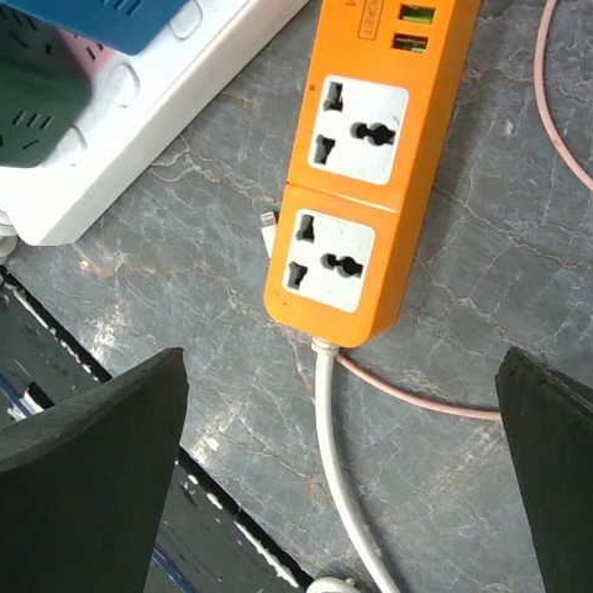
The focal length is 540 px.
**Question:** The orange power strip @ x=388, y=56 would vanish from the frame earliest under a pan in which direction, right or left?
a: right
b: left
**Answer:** b: left

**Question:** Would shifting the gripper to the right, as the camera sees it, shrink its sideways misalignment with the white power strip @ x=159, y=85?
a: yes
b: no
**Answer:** b: no

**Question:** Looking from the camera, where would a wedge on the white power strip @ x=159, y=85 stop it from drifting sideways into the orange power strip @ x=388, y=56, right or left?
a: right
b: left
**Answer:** a: right

